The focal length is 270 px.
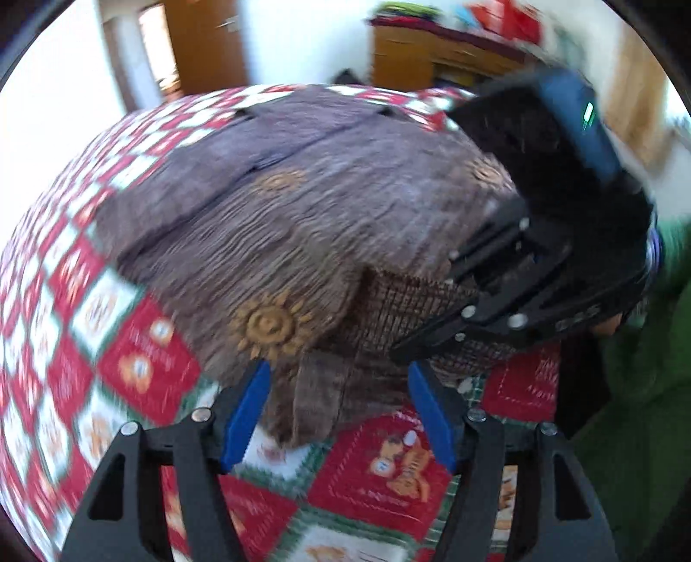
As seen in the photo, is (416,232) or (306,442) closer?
(306,442)

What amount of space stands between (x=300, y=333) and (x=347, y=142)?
245 millimetres

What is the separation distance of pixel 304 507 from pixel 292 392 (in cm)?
7.0

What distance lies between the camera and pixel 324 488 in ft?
0.386

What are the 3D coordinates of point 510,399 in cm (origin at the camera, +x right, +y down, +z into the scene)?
(10.9, 6.6, 13.2)

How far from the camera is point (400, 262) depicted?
190 millimetres

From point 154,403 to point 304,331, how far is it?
0.119 m

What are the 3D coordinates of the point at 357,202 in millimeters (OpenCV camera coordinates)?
(18, -84, 229)

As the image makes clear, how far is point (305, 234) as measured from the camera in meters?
0.208

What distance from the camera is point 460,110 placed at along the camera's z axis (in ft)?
0.241

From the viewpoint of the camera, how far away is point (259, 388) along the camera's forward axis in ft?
0.319

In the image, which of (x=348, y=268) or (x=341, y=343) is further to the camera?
(x=348, y=268)

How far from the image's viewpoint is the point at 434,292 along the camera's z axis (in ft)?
0.413

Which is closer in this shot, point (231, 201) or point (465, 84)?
point (231, 201)

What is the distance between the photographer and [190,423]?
6.5cm

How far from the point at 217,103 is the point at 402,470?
0.692 meters

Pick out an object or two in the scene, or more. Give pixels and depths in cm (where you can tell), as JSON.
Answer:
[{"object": "wooden door", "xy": [202, 39]}, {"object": "brown-purple knitted sweater", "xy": [302, 215], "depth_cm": 21.9}, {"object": "wooden dresser", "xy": [436, 56]}]

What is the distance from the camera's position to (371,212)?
0.722 ft
